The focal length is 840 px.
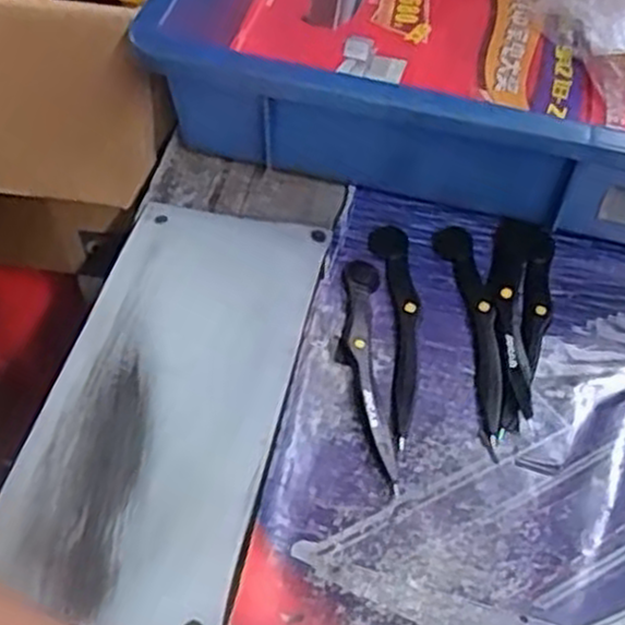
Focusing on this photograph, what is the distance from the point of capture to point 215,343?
38.3cm

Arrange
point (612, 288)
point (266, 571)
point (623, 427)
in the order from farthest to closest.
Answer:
point (612, 288), point (623, 427), point (266, 571)

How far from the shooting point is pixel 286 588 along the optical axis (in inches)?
12.70

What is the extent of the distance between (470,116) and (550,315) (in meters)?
0.102

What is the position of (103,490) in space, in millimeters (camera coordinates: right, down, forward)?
(-80, 68, 338)

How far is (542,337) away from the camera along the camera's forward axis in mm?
390

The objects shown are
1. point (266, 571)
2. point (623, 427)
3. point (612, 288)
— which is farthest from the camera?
point (612, 288)

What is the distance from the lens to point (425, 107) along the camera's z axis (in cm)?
36.7

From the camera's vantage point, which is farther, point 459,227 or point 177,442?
point 459,227

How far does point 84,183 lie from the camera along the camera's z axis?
0.476 metres

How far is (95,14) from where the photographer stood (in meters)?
0.414

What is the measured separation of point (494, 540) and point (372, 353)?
0.316ft

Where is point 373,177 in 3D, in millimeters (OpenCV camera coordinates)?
(31, -69, 423)

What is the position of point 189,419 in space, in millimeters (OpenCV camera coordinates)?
(-51, 44, 359)

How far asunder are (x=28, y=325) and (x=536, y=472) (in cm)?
46.8

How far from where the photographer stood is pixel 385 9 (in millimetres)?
523

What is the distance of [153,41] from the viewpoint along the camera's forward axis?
38.5 cm

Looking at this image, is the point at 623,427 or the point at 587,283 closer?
the point at 623,427

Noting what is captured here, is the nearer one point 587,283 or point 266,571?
point 266,571

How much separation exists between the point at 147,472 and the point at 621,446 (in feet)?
0.651

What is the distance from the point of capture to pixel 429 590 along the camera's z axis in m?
0.325

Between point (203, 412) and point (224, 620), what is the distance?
0.278 ft

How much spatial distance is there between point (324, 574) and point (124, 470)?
8.8 cm
